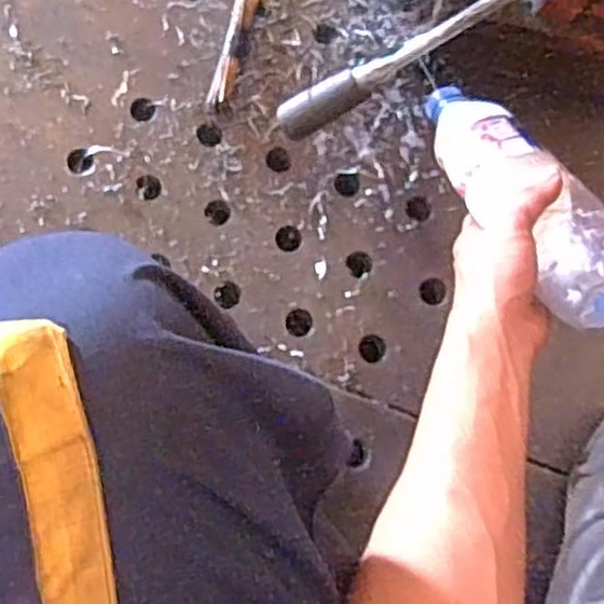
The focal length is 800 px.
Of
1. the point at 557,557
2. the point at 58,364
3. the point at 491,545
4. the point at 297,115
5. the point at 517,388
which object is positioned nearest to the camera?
the point at 58,364

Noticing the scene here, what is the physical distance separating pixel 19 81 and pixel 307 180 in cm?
29.2

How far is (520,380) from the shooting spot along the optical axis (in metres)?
0.509

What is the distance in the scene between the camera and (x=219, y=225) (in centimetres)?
72.9

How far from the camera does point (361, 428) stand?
0.724 metres

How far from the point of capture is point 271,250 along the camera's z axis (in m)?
0.734

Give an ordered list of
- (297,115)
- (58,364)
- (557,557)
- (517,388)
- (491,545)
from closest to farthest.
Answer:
(58,364) → (491,545) → (517,388) → (297,115) → (557,557)

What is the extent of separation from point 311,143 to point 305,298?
0.483 ft

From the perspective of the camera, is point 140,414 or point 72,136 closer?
point 140,414

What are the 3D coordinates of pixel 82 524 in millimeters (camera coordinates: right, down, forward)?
(-66, 65, 240)

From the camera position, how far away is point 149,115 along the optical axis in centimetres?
73.6

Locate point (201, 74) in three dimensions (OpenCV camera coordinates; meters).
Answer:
(-0.099, -0.221, 0.746)

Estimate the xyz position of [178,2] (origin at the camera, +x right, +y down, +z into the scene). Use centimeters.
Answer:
(-12.3, -29.8, 75.3)

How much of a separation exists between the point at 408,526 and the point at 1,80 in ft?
1.794

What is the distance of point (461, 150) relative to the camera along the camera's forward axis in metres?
0.609

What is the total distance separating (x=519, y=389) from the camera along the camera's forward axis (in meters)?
0.505

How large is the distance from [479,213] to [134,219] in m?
0.309

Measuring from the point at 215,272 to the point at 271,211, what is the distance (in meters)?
0.077

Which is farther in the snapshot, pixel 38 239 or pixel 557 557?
pixel 557 557

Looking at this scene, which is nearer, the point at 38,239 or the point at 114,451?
the point at 114,451

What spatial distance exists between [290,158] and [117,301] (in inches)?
20.61

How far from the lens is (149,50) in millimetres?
743

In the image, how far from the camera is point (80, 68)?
731mm
